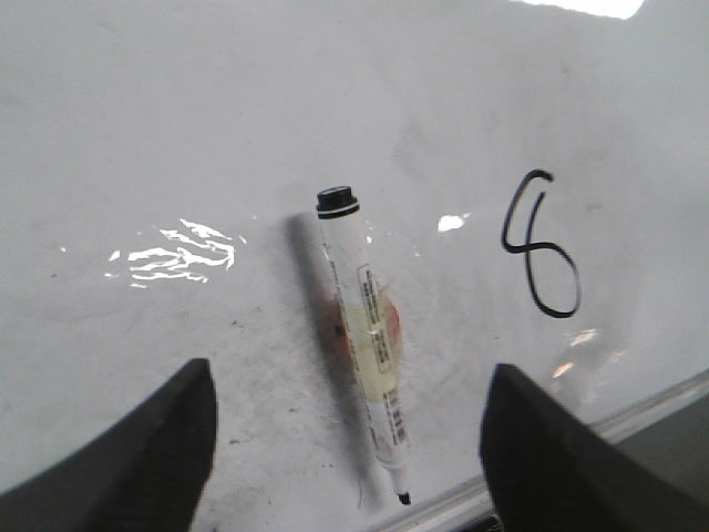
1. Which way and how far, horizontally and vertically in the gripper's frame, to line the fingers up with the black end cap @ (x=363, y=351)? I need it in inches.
0.2 to the right / 1.6 down
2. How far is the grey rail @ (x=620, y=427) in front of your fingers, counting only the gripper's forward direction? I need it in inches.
7.4
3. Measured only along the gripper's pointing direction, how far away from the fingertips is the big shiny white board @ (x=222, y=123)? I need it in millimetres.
100
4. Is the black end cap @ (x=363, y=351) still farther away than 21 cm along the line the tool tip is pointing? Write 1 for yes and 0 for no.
0
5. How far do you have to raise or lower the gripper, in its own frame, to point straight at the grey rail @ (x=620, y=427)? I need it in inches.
6.3 down
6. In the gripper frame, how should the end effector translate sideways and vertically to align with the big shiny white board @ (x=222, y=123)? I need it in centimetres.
4.6 to the left / 4.4 up
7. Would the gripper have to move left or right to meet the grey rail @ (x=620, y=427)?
right
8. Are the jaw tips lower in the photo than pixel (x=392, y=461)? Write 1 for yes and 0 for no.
0
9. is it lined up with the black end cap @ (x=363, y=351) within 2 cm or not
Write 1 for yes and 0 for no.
0
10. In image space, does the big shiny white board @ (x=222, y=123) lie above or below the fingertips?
above
